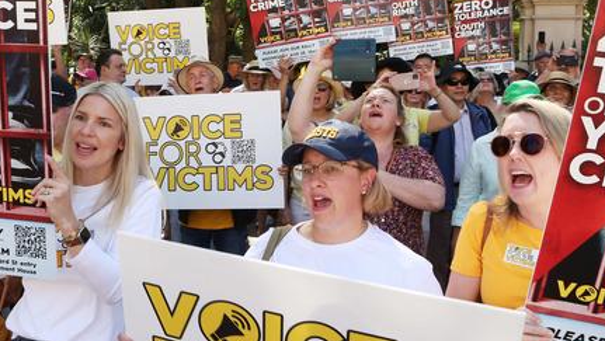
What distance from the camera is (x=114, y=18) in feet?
24.6

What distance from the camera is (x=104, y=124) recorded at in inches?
102

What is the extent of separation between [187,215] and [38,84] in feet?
9.33

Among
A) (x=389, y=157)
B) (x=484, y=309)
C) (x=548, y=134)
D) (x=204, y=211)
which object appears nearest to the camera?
(x=484, y=309)

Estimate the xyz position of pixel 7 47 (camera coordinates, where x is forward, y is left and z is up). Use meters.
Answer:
(2.37, 0.91, 0.38)

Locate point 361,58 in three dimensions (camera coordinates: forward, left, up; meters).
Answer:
(5.45, -0.40, 0.77)

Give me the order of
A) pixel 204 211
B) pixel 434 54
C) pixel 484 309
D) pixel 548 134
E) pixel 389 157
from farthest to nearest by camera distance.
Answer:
pixel 434 54 > pixel 204 211 > pixel 389 157 > pixel 548 134 > pixel 484 309

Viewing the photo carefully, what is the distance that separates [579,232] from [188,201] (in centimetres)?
316

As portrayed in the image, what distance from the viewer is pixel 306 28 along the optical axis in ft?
24.8

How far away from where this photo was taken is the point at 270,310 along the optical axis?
211cm

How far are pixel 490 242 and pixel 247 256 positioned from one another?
761 millimetres

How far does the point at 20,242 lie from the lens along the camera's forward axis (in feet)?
8.09

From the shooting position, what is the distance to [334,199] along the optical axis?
7.92ft

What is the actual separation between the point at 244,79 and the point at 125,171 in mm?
5494

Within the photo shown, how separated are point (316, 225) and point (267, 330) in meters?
0.46

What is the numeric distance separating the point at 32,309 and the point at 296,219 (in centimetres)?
235

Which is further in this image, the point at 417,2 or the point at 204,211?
the point at 417,2

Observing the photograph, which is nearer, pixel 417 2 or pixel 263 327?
pixel 263 327

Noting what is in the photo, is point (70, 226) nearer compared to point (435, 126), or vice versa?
point (70, 226)

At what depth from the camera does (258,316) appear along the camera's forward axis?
2.12m

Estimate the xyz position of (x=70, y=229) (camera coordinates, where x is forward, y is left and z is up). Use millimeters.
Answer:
(2366, 715, -182)

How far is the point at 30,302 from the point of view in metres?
2.55

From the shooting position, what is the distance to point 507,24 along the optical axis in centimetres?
1052
